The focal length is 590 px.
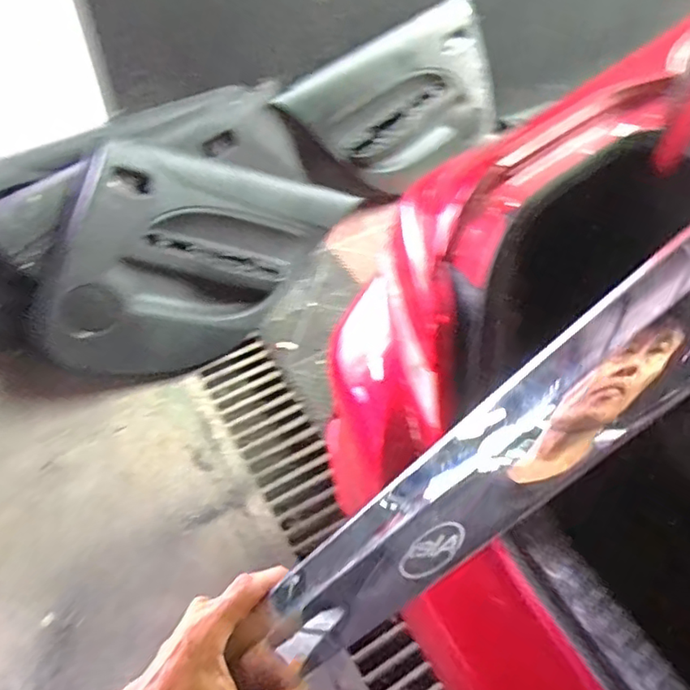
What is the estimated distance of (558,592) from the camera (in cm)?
83.5

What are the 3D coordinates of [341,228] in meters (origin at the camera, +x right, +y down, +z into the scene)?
(-0.014, -0.415, 2.049)

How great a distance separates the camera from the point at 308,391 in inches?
68.92

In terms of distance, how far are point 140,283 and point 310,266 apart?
566 millimetres

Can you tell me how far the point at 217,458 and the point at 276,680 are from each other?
120.2 cm

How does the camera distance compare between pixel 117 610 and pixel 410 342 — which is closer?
pixel 410 342

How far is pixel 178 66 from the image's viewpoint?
5.210ft

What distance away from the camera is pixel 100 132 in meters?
1.527

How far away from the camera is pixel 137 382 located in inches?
67.66

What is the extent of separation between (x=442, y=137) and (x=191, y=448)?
1401 millimetres

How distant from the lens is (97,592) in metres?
1.434

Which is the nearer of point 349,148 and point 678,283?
point 678,283

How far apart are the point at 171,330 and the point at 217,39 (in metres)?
0.853

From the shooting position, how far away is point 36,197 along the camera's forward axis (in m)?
1.388

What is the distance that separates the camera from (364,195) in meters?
2.091

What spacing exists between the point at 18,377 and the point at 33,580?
21.35 inches

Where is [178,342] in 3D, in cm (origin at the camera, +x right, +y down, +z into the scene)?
(-48.9, -1.1, 172.3)

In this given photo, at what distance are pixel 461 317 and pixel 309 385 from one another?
102.3 centimetres

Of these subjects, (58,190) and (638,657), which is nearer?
(638,657)

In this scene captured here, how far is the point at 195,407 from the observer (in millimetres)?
1719

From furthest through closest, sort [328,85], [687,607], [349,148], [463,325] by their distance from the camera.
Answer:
[349,148] > [328,85] > [687,607] > [463,325]

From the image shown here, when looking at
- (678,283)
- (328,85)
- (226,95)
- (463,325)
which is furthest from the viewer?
(328,85)

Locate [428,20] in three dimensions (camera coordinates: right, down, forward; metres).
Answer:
(0.269, -1.053, 1.826)
